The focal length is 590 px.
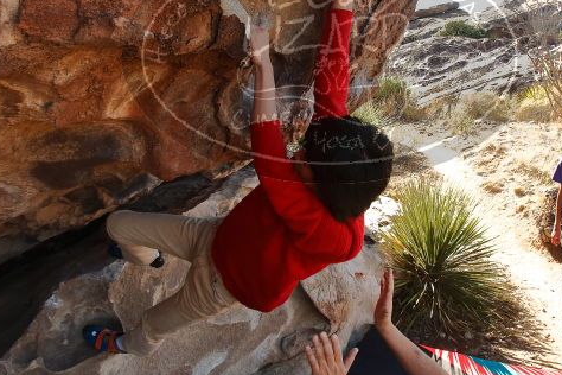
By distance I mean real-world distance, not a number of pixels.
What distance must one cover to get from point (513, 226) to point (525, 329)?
92.4 inches

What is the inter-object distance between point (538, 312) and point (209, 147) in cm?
393

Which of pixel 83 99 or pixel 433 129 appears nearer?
pixel 83 99

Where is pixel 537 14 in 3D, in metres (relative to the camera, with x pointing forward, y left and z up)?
(8.75, -3.92, 2.64)

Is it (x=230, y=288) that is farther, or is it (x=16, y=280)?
(x=16, y=280)

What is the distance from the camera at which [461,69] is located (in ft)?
22.0

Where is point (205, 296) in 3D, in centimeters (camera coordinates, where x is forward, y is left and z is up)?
(229, 28, -41)

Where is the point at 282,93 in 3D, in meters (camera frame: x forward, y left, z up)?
(2.48, -0.01, 0.39)

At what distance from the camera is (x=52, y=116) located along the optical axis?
2110 millimetres

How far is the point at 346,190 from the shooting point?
5.59ft

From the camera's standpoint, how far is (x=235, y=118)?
2.49 m

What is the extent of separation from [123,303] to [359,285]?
1.81m

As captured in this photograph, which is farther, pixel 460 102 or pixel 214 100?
pixel 460 102

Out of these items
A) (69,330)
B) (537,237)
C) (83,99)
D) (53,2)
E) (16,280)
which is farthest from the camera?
(537,237)

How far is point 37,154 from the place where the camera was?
93.1 inches

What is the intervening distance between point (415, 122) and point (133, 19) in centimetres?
625

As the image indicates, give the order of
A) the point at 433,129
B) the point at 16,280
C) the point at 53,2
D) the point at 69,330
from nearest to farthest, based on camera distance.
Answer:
the point at 53,2, the point at 69,330, the point at 16,280, the point at 433,129

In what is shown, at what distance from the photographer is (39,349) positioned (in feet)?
8.68

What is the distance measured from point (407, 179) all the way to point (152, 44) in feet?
20.2

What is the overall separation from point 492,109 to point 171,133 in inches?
324

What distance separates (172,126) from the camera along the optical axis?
241cm

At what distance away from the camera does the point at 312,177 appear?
177cm

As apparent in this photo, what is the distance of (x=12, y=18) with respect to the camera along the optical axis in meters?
1.67
